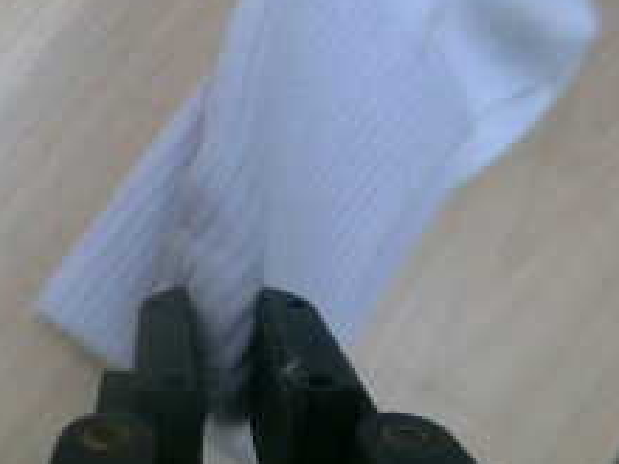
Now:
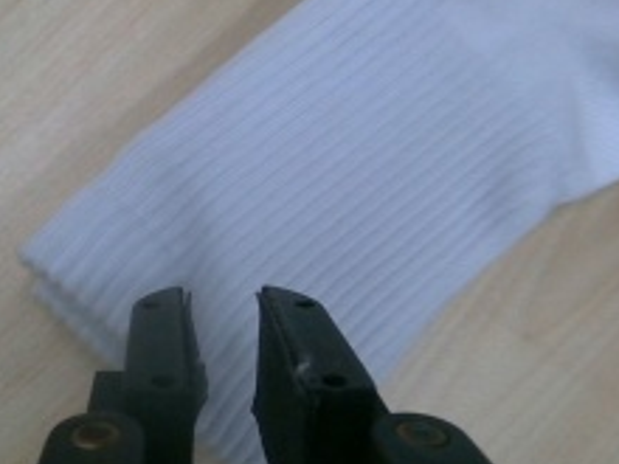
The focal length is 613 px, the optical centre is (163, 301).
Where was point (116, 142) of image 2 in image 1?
[41, 260]
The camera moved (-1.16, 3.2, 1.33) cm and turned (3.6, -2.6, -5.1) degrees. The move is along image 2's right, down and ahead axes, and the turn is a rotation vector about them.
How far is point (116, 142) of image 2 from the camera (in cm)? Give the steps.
Same point in image 1: (41, 260)
Lens distortion: small
With the camera's turn undone = (41, 260) rotated by (-3.6, 2.6, 5.1) degrees = (72, 289)
Shift in y = 289 - 142 = 147 px
Pixels from centre = 289 - 301 = -12 px
Depth = (focal length * move down - pixels from centre * move ahead) / shift = (613 * 3.2 - (-12) * 1.33) / 147 = (1961.6 - (-15.96)) / 147 = 1977.56 / 147 = 13.5 cm
